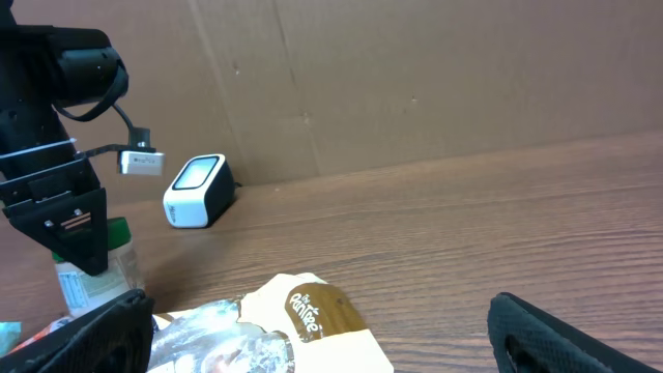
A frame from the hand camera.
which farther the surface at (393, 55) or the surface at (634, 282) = the surface at (393, 55)
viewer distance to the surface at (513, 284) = 32 cm
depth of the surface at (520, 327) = 8 cm
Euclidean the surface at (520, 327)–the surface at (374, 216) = 40 cm
